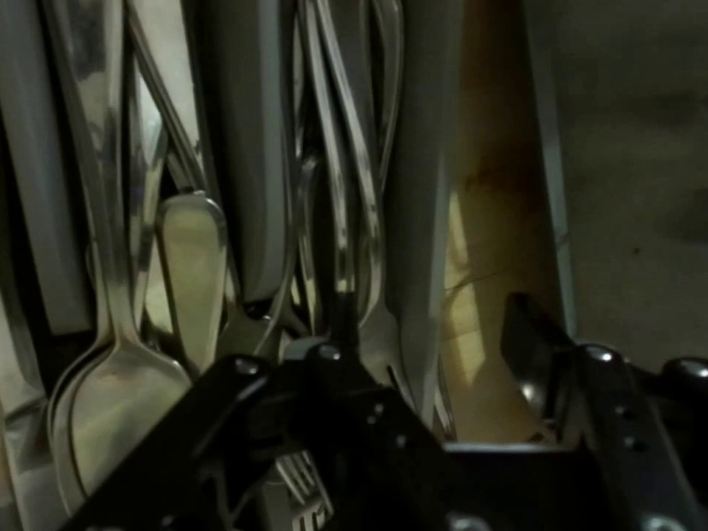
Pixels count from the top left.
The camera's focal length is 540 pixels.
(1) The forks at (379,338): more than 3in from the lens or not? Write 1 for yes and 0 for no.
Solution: 1
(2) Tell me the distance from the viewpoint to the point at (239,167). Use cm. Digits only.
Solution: 17.5
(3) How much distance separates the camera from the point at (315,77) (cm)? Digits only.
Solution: 17.3
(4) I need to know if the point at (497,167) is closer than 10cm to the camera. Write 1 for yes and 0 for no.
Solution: 0
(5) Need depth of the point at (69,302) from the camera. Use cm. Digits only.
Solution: 16.0
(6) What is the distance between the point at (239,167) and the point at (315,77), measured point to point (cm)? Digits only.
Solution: 3.8
